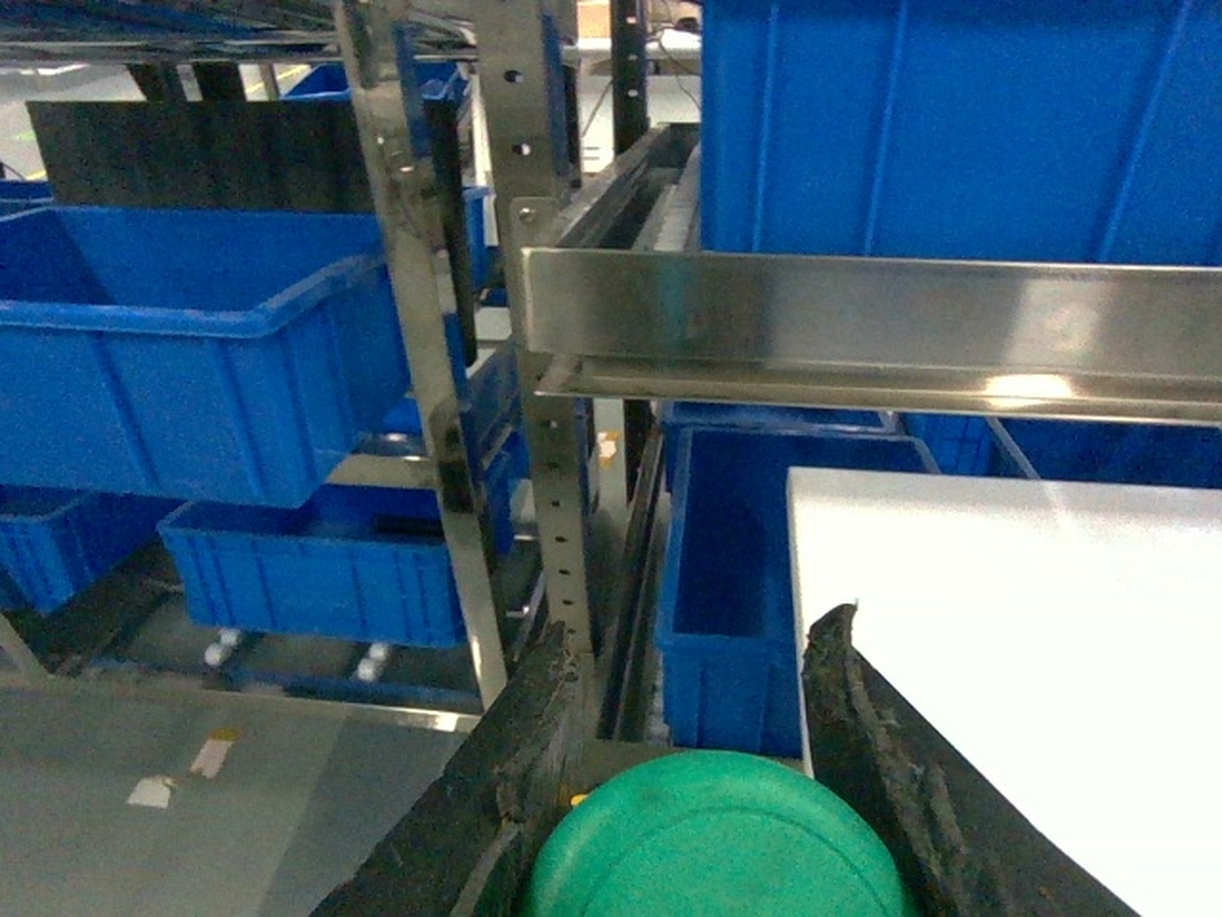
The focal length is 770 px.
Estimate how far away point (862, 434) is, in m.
1.090
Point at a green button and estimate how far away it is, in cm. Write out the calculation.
Position in the image: (718, 843)
Edges: (552, 833), (875, 833)
Span in the image = 875 − 552 = 323 px
Real span ≈ 3.1 cm
Depth = focal length × real span / span in the image = 770 × 3.1 / 323 = 7.4 cm
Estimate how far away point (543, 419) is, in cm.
72.5
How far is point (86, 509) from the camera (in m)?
1.097
